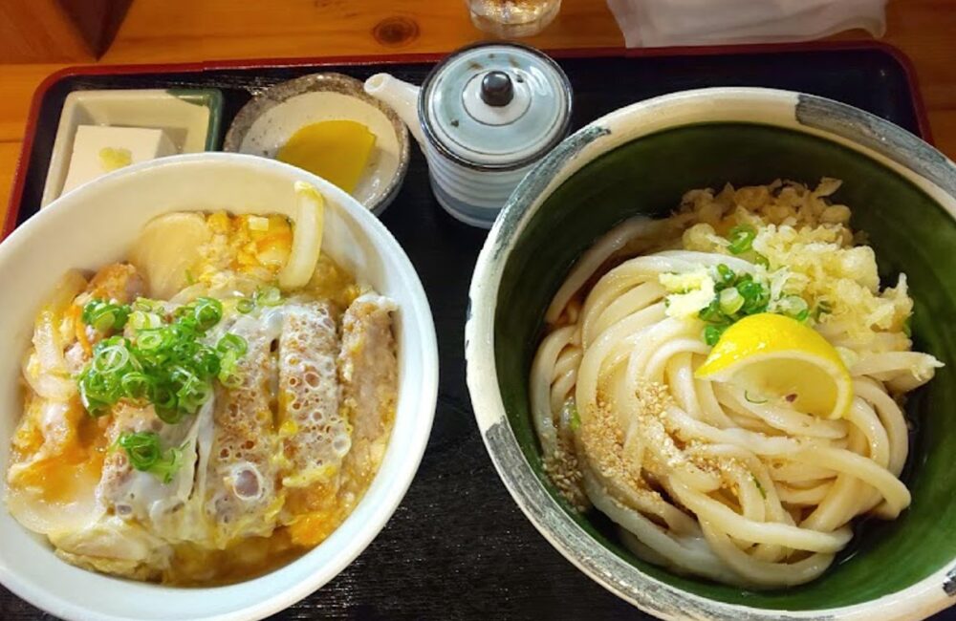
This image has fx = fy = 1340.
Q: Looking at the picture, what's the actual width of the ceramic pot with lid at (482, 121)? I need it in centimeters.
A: My estimate is 7.6 centimeters.
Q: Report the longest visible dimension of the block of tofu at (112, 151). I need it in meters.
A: 0.050 meters or so.
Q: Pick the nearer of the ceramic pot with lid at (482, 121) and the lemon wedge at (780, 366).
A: Going with the lemon wedge.
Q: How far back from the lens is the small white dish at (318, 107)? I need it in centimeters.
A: The camera is 67.7 centimeters from the small white dish at (318, 107).
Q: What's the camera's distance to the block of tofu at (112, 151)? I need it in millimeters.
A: I'd say 659 millimeters.
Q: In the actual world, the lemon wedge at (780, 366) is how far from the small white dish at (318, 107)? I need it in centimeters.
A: Estimated: 29.0 centimeters.
